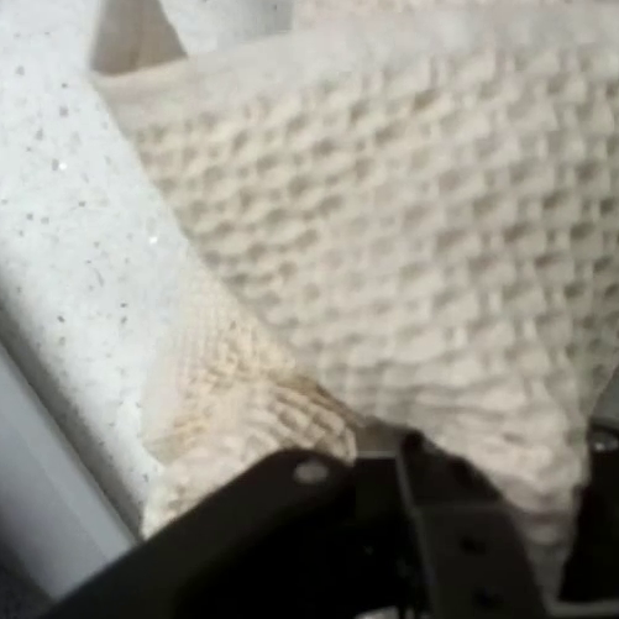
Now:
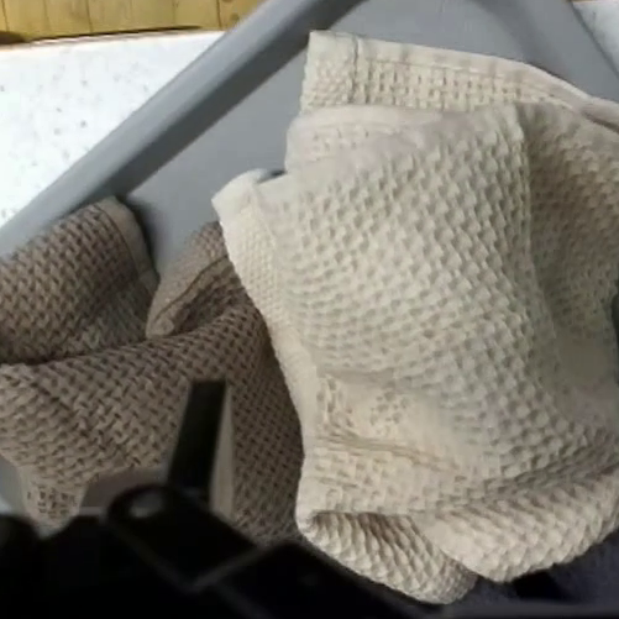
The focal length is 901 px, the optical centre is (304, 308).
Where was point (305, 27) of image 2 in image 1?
out of view
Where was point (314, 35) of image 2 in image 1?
out of view
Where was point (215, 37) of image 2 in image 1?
out of view
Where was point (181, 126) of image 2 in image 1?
out of view
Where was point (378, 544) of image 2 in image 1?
out of view
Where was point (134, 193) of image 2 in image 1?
out of view
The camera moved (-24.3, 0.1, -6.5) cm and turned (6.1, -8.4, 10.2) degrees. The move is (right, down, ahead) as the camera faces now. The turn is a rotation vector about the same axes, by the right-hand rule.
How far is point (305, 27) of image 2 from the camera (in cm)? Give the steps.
Match in image 1: out of view, so can't triangulate
Depth by eye ≈ 30.5 cm
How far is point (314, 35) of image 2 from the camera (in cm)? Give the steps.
Match in image 1: out of view, so can't triangulate
Depth by eye ≈ 30.6 cm
